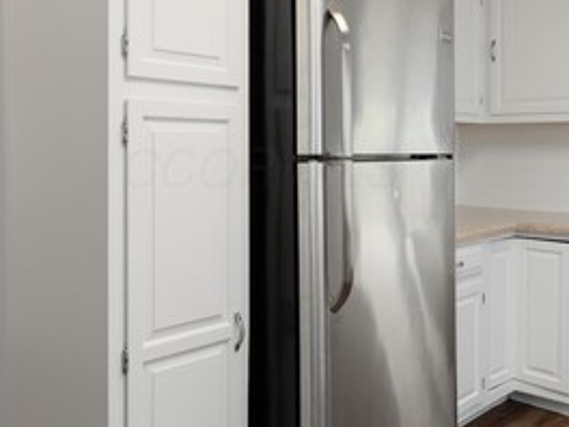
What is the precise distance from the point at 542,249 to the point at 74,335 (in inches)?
88.4

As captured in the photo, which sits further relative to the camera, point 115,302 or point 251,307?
point 251,307

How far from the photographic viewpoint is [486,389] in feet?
10.1

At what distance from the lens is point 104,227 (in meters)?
1.59

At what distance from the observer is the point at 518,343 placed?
3.25 meters

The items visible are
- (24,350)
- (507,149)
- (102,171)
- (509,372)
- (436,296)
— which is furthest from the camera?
(507,149)

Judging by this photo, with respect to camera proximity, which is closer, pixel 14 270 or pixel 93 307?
pixel 93 307

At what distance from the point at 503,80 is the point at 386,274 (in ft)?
6.49

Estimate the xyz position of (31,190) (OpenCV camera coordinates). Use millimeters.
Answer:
(-701, -64, 1845)

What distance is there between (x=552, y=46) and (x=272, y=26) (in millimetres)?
2070

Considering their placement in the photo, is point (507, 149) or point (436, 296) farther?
point (507, 149)

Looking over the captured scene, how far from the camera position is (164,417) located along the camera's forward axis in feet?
5.76

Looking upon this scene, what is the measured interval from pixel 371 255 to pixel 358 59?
1.88 feet

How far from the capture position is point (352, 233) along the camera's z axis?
6.35ft

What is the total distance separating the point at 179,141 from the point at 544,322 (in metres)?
2.15

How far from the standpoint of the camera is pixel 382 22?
2.02m

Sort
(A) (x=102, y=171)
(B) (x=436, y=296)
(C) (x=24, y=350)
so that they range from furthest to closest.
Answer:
1. (B) (x=436, y=296)
2. (C) (x=24, y=350)
3. (A) (x=102, y=171)

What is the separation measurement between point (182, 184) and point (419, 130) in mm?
848

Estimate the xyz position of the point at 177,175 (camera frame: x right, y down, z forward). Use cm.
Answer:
(-28, -10, 174)

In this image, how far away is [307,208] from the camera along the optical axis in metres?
1.88

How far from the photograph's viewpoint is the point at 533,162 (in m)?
3.82

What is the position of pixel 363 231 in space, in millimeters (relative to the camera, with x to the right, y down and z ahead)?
(225, 49, 1979)

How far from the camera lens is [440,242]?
7.55ft
